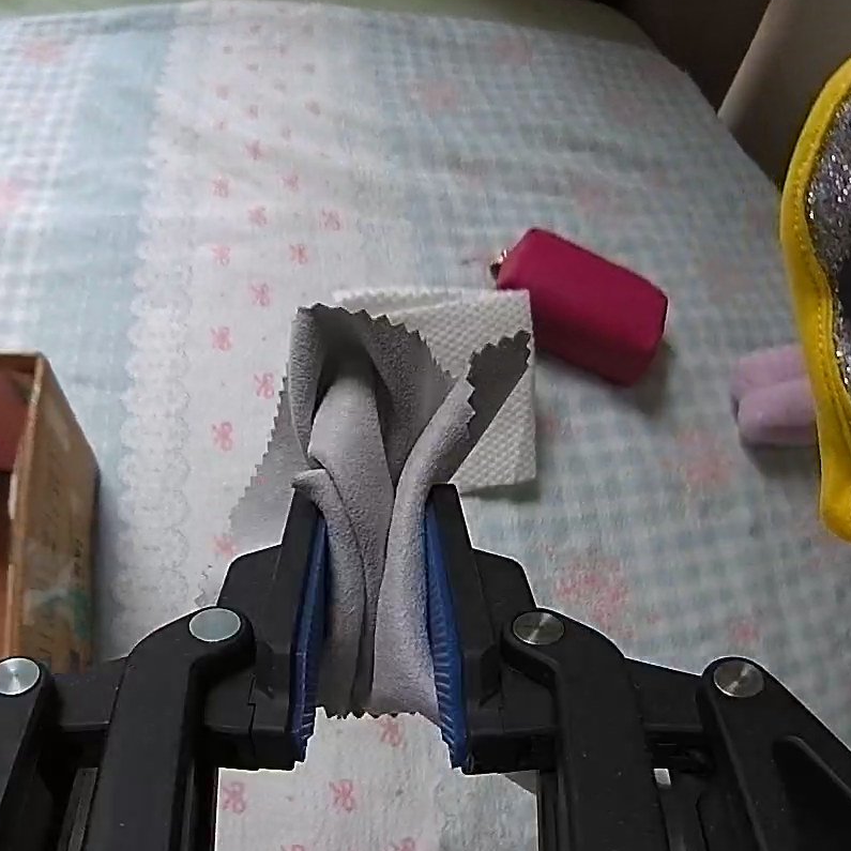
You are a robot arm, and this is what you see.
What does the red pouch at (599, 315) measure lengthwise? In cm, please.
Around 10.4 cm, longest side.
